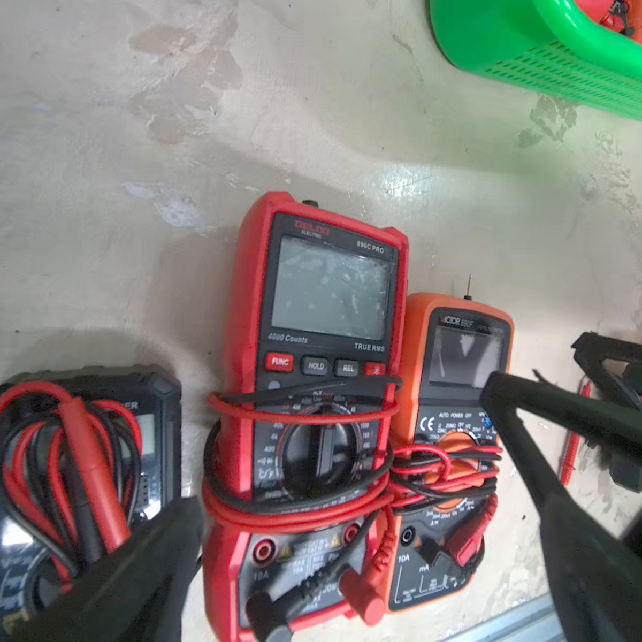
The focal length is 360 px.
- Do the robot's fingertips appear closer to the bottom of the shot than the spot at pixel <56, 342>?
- yes
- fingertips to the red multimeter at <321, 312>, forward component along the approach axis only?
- 8.0 cm
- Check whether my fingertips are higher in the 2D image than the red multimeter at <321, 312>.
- no
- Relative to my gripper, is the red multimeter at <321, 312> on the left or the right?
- left
